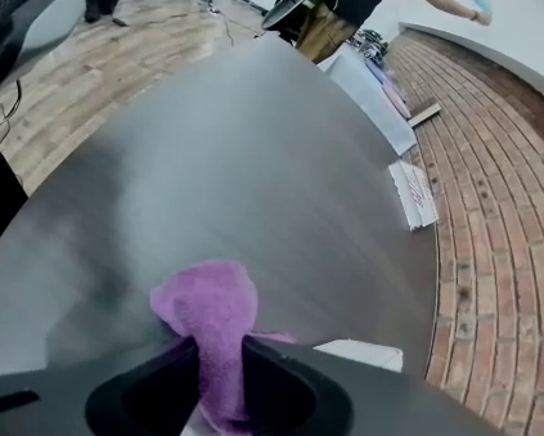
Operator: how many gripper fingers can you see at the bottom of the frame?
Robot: two
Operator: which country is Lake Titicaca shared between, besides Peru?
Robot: Lake Titicaca is shared between Peru and Bolivia.
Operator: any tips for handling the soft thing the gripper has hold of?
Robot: Keep a firm pinch on it and move slowly so it doesn't slip or snag.
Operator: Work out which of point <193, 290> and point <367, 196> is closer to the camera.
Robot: Going with point <193, 290>.
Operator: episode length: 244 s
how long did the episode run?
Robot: 244 s
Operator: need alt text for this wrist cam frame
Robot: A black two-fingered gripper holds a purple cloth over a dark grey table beside a brick wall.
